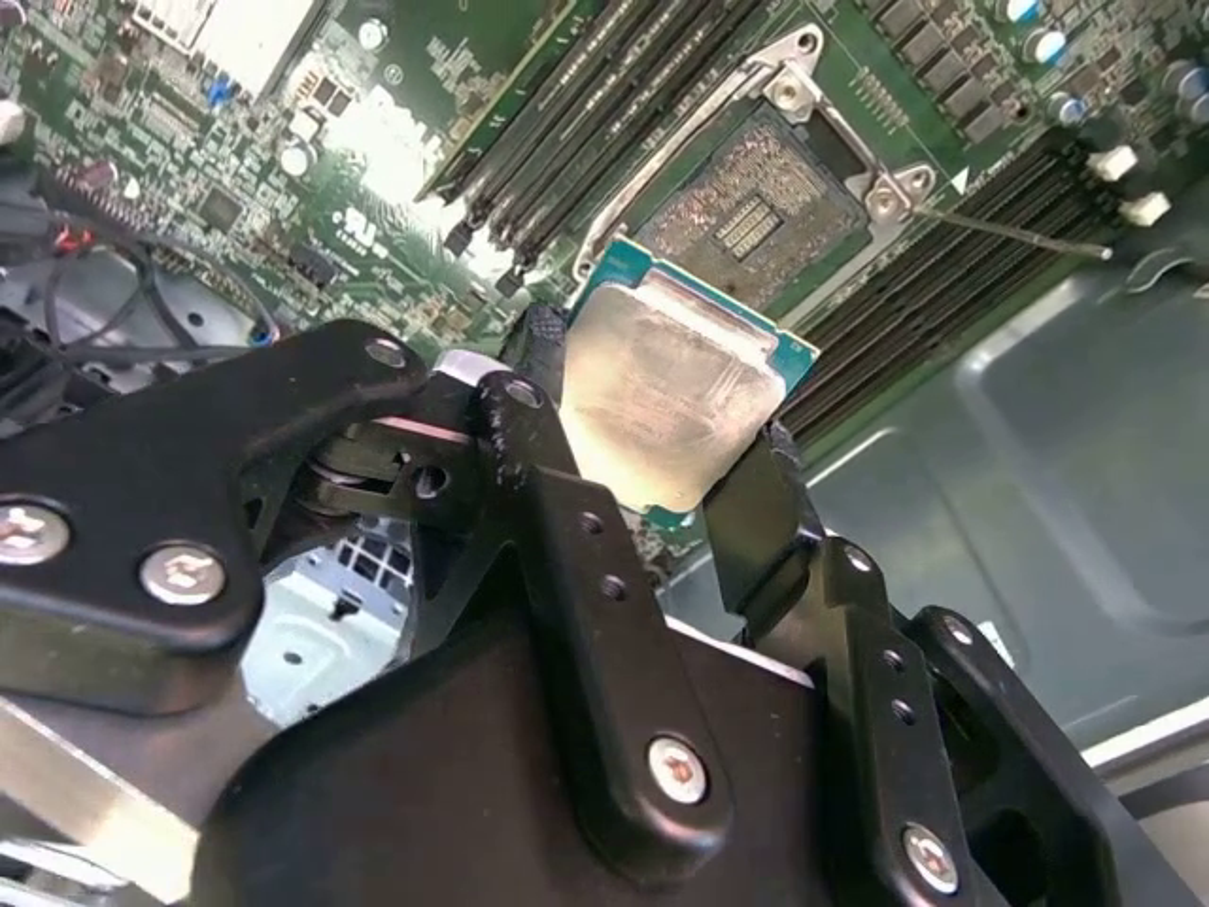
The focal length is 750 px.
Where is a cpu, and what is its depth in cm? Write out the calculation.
Position in the image: (671, 390)
Edges: (565, 333), (750, 443)
Apparent size = √((750 − 565)² + (443 − 333)²) = 215 px
Actual size ≈ 4.2 cm
Depth = focal length × actual size ÷ apparent size = 750 × 4.2 ÷ 215 = 14.7 cm
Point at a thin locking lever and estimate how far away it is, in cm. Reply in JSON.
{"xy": [1021, 231], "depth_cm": 23.8}
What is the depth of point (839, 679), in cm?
8.9
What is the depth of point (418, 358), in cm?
10.8
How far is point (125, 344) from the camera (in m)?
0.266
